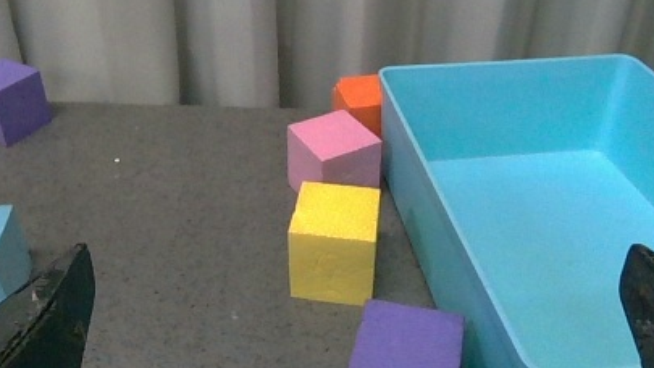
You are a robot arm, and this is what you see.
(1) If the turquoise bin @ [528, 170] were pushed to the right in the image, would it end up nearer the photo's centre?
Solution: no
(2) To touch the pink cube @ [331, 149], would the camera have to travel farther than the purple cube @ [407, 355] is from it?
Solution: yes
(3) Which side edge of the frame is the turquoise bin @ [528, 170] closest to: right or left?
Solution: right
